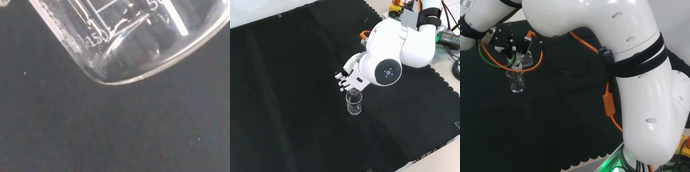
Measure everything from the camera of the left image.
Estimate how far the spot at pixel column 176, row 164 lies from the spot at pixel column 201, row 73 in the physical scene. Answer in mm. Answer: 104 millimeters.
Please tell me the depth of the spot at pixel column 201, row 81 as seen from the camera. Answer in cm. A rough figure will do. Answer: 43 centimeters.
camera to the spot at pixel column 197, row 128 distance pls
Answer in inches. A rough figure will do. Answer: 16 inches.
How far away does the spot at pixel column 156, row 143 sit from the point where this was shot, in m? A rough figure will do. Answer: 0.37 meters.
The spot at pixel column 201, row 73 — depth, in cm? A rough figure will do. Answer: 44 centimeters.
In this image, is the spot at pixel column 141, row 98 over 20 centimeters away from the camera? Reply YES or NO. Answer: YES.
